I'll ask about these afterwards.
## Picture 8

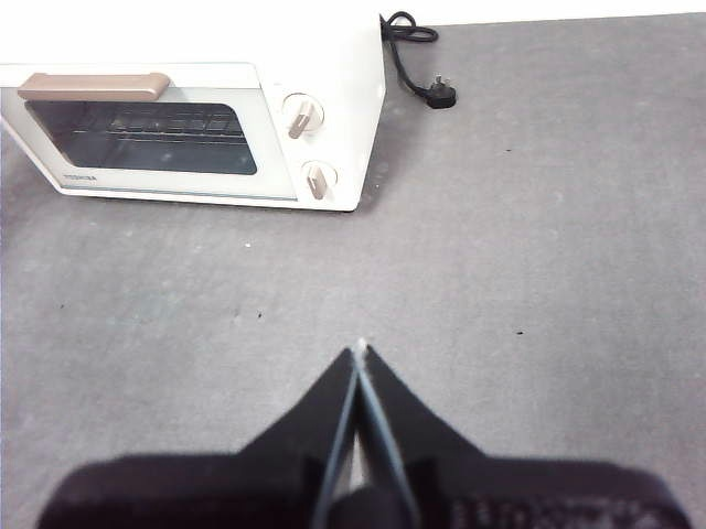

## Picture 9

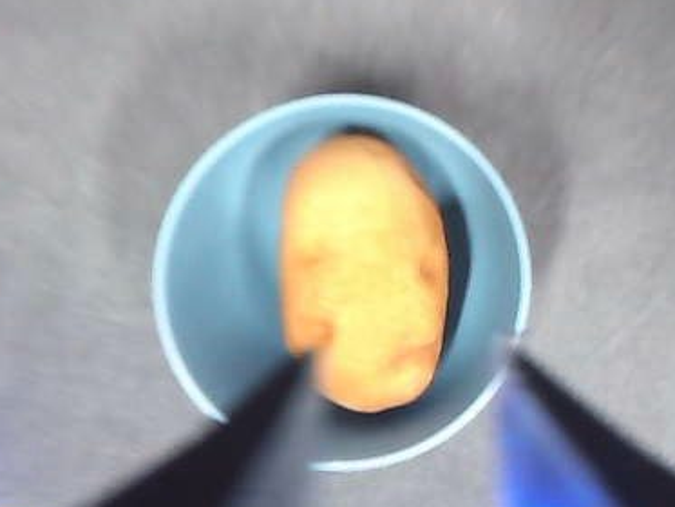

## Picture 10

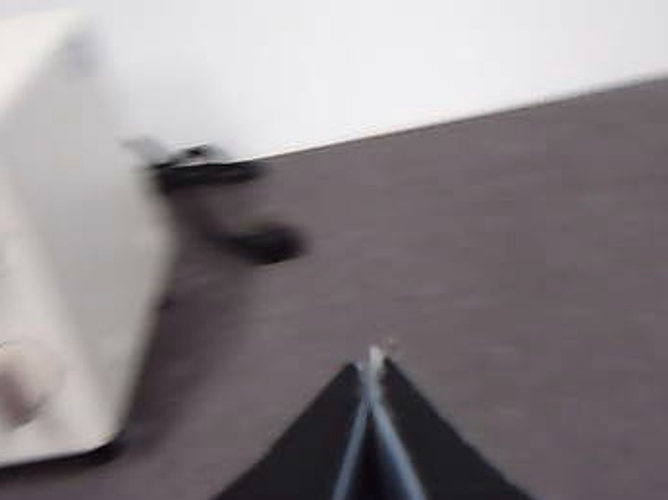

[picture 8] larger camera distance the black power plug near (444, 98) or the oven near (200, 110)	The black power plug.
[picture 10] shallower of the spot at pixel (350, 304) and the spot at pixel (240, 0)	The spot at pixel (350, 304).
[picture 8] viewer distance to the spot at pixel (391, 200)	56.5 centimetres.
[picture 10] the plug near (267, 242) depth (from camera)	63.8 centimetres.
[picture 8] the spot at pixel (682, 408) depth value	39.8 centimetres.
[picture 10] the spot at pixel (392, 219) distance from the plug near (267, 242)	9.9 centimetres.
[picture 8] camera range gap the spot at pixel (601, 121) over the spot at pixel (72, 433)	16.0 centimetres.
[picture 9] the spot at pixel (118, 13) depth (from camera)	31.7 centimetres.
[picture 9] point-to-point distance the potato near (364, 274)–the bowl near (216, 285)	5.9 centimetres.
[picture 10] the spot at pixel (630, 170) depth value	65.8 centimetres.
